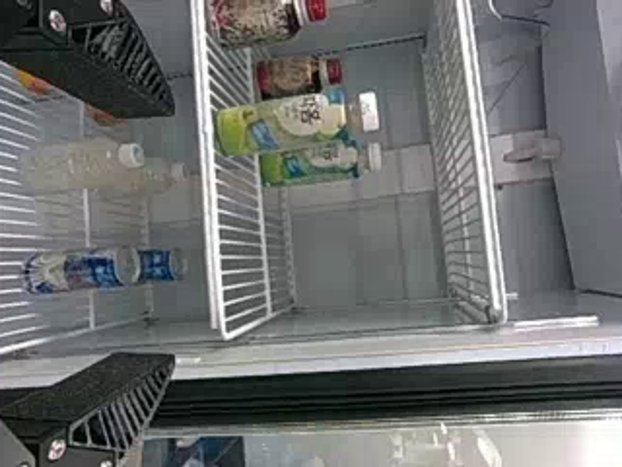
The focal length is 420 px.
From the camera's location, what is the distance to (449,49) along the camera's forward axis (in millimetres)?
508

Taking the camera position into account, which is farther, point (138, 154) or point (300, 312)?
point (300, 312)

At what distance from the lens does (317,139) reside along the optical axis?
1.508 feet

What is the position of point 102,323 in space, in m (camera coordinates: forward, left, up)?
(0.702, 0.341, -0.148)

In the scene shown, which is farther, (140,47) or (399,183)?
(399,183)

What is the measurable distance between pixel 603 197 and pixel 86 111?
790mm

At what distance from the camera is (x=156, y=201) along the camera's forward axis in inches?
32.33

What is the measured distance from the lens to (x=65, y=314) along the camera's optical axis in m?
0.64

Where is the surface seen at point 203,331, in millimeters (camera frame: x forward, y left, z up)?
(597, 150, -137)

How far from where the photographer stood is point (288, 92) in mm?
648

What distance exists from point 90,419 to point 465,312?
508 mm

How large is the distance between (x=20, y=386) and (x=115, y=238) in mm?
382

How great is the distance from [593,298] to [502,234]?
0.19 metres

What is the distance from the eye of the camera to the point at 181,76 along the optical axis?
79.7cm

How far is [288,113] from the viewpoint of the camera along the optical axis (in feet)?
1.48

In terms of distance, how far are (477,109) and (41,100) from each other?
1.934ft

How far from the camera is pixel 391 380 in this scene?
1.037 feet

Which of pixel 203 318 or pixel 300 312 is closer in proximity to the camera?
pixel 300 312

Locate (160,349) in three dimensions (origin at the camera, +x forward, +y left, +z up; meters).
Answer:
(0.490, 0.172, -0.132)

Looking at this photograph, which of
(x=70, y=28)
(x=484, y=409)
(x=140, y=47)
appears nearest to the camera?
(x=70, y=28)

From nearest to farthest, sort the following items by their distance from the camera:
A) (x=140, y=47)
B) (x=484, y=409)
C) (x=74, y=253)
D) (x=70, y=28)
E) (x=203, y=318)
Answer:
(x=70, y=28), (x=140, y=47), (x=484, y=409), (x=74, y=253), (x=203, y=318)

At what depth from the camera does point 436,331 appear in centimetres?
43.0

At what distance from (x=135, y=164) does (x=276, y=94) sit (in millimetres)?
236
